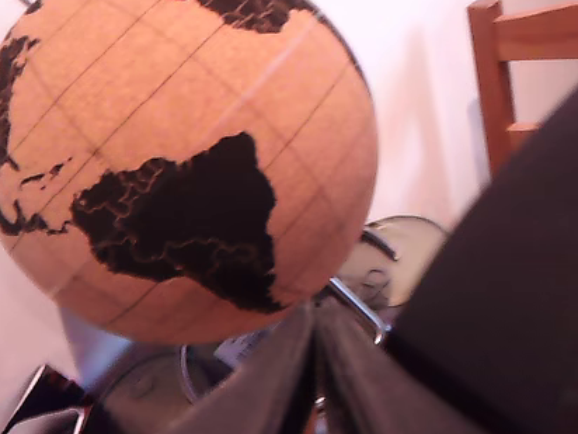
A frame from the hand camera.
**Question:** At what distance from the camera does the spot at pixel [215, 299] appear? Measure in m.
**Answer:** 0.39

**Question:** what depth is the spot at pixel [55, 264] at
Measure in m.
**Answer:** 0.38

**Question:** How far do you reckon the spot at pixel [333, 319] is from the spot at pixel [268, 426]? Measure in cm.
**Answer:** 4

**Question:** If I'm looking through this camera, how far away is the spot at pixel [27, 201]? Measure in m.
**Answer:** 0.37

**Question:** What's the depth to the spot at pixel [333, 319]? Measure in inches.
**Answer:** 5

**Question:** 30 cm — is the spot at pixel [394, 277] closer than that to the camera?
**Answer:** no

